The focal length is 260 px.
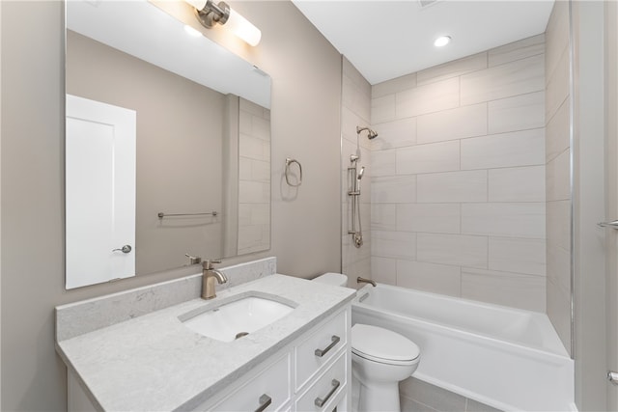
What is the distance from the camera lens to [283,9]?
5.39ft

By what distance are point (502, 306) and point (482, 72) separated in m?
1.95

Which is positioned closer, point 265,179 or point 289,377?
point 289,377

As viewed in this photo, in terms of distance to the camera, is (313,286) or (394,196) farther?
(394,196)

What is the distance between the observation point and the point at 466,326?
7.14ft

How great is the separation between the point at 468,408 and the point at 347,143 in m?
2.07

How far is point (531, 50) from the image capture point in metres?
2.03

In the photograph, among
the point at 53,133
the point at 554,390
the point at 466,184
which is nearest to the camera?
the point at 53,133

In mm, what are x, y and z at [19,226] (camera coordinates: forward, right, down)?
(723, -799, 56)

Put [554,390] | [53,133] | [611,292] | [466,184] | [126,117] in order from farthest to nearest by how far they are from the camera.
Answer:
1. [466,184]
2. [554,390]
3. [611,292]
4. [126,117]
5. [53,133]

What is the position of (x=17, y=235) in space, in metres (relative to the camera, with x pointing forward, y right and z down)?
(0.72, -0.80, 0.08)

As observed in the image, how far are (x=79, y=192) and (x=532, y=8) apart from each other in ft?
8.92

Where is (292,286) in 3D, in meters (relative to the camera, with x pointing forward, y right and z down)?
(1.26, -0.08, 0.39)

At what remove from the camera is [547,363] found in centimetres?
143

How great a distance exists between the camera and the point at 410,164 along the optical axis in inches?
101

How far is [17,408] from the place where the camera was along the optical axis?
72 centimetres

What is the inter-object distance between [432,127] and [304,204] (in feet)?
4.96

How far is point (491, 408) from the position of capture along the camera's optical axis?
1558 millimetres

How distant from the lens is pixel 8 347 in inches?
27.7

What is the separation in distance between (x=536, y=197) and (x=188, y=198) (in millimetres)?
2428

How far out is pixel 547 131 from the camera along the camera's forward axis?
1938 millimetres

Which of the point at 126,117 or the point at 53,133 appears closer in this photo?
the point at 53,133

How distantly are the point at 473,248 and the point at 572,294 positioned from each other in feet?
2.86
